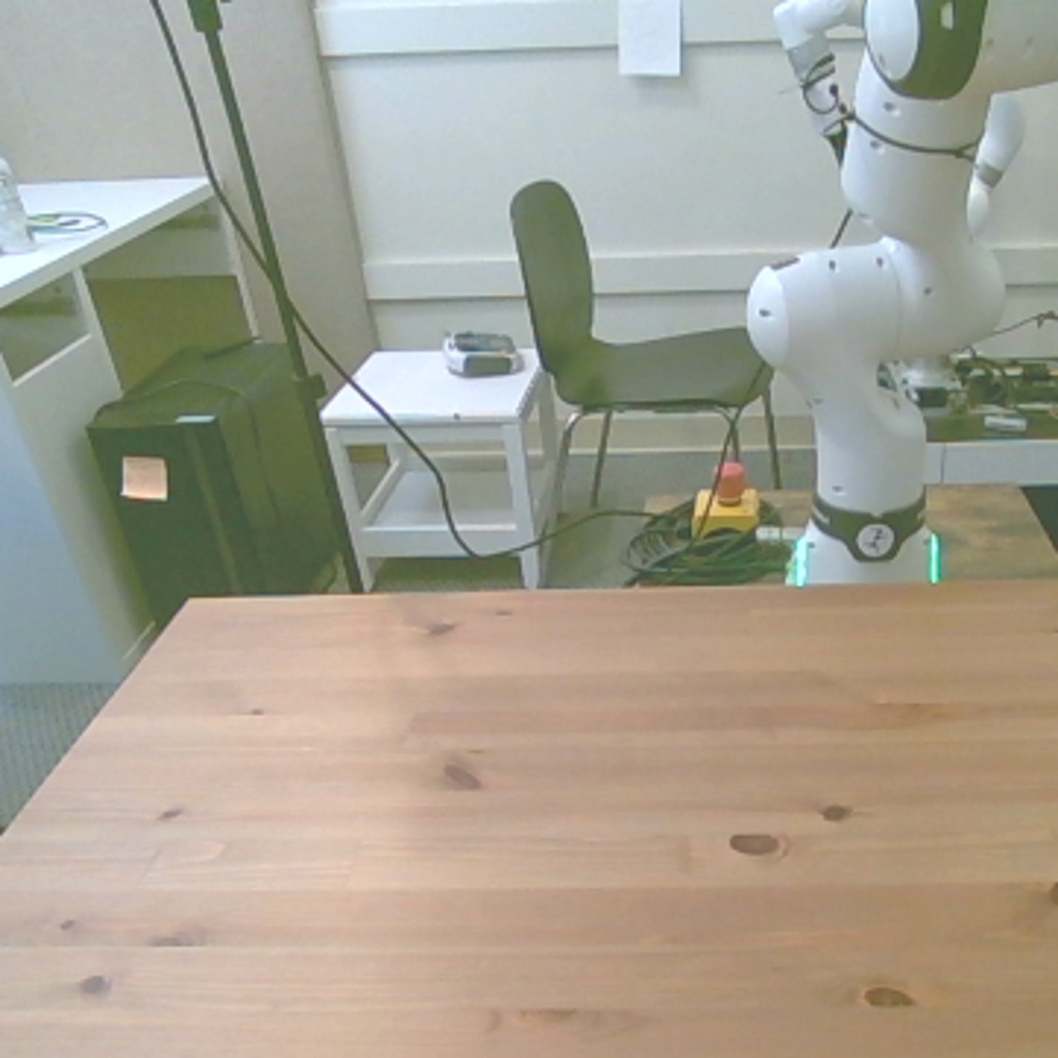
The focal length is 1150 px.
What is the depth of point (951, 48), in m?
0.751
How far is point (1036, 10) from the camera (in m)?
0.752
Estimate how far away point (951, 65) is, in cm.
76.2
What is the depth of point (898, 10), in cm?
75.4
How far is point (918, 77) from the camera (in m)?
0.775
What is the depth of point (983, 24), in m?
0.745
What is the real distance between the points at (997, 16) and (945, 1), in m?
0.039
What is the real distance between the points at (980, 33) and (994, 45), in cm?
1.7
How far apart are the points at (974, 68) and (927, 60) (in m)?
0.035
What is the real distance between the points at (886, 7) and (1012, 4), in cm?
8.1
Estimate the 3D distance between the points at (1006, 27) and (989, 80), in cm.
4.0
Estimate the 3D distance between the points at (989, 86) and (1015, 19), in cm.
5.2
